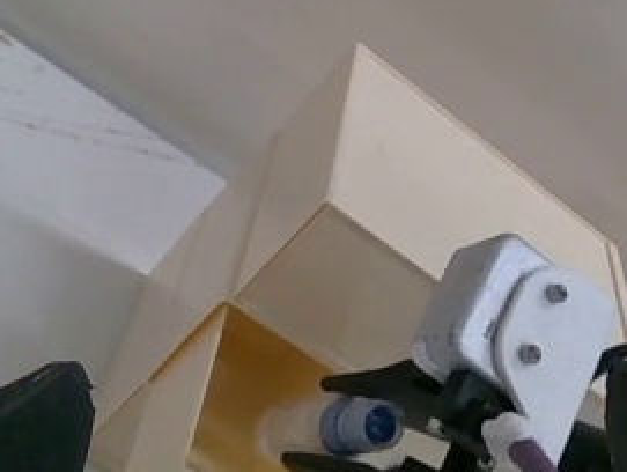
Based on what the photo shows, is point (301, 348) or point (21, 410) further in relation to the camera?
point (301, 348)

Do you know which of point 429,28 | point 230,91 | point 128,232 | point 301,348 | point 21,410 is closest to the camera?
point 21,410

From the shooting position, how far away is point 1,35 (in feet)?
2.401

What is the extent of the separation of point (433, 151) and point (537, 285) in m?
0.280

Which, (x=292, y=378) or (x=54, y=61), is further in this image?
(x=54, y=61)

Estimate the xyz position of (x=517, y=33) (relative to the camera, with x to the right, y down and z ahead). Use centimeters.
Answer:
(16.3, -16.1, 71.9)

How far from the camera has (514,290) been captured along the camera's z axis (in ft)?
0.785

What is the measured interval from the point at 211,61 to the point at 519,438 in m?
0.594

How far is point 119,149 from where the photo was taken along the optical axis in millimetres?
736

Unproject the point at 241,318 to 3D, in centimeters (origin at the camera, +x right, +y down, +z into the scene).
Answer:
(-3.5, 4.1, 45.6)

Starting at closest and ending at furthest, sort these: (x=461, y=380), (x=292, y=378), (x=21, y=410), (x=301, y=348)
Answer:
(x=21, y=410), (x=461, y=380), (x=301, y=348), (x=292, y=378)

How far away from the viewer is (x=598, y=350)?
0.242m

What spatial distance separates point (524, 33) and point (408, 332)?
364mm

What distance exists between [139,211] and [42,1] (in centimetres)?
19.7

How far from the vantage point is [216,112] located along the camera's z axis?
794 millimetres

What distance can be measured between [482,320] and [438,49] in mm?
532

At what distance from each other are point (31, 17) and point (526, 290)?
24.44 inches

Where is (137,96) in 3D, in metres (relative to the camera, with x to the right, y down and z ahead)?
(-0.147, -0.117, 0.783)

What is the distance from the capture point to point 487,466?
27.0 centimetres

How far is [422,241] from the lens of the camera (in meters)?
0.437

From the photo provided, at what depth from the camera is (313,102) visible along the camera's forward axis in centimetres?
53.1

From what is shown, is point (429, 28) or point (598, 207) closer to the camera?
point (429, 28)

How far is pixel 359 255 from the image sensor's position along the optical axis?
16.56 inches
